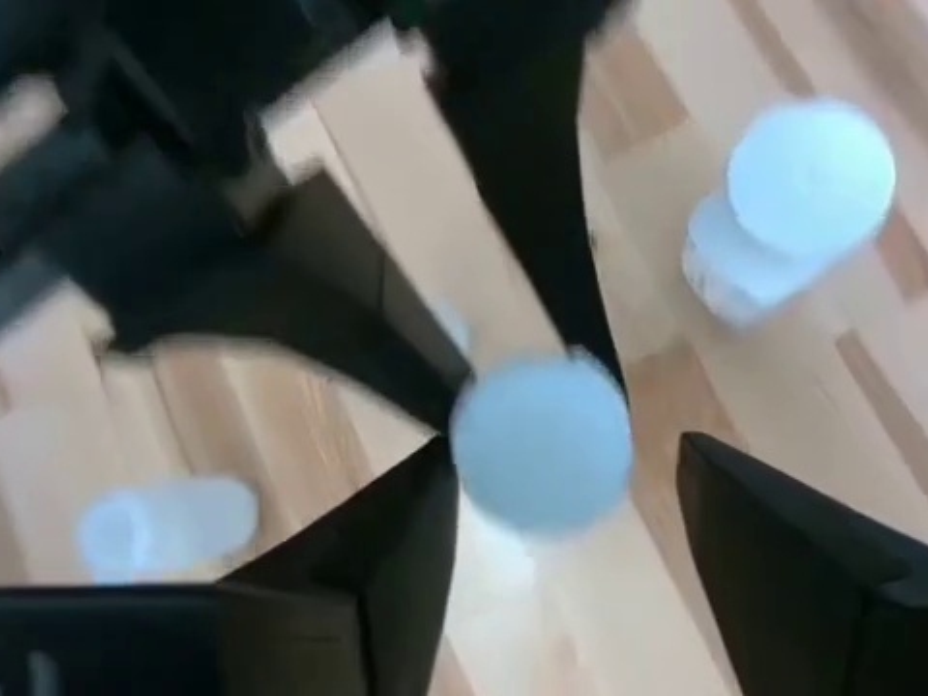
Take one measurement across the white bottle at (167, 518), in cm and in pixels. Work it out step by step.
Actual size ≈ 3.0 cm
Edges: (161, 484), (176, 570)
Size in pixels = √((176 − 161)² + (570 − 484)²) = 87 px
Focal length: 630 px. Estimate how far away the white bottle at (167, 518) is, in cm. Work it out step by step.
Depth = focal length × actual size ÷ size in pixels = 630 × 3.0 ÷ 87 = 21.7 cm
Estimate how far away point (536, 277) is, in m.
0.102
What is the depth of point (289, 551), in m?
0.065
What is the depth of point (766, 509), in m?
0.074
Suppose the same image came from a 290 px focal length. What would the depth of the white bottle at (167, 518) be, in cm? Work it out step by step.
Depth = focal length × actual size ÷ size in pixels = 290 × 3.0 ÷ 87 = 10.0 cm
